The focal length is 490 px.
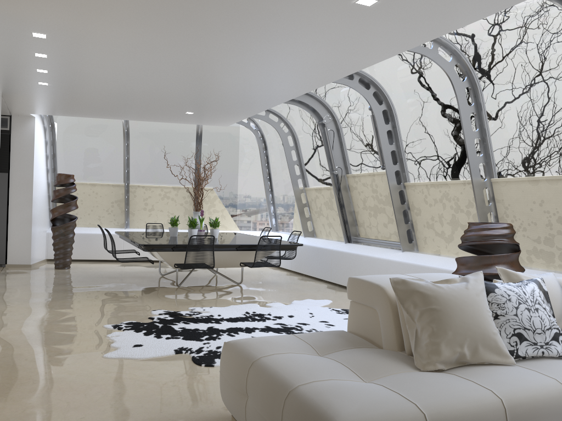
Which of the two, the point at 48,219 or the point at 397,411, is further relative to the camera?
the point at 48,219

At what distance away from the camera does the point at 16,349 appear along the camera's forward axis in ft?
13.9

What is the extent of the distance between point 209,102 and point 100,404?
5.28m

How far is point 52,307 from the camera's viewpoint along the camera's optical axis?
19.4ft

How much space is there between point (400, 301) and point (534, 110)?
333 cm

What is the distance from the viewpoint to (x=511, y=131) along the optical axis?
17.5 feet

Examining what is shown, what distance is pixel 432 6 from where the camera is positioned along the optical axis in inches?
148

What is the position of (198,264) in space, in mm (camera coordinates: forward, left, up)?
(6972, 1175, -774)

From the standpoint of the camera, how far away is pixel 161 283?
8042 mm

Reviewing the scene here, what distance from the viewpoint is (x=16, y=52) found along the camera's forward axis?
527cm

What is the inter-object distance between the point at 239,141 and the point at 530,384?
9.22 m

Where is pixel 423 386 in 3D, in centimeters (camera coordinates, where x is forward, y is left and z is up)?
(230, -67, -83)

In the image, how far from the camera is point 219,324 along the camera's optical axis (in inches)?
209

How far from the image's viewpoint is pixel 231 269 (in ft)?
32.8

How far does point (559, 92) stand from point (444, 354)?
344 centimetres

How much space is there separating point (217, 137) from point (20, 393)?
8.17 metres

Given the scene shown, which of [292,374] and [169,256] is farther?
[169,256]

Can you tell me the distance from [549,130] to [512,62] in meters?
0.80

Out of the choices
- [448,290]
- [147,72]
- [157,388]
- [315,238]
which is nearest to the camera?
[448,290]

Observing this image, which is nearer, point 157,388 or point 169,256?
point 157,388

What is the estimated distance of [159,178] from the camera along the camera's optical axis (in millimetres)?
10995

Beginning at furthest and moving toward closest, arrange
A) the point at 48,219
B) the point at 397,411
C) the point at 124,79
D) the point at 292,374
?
1. the point at 48,219
2. the point at 124,79
3. the point at 292,374
4. the point at 397,411

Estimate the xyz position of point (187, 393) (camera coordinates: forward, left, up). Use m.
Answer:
(3.38, 0.65, -1.27)
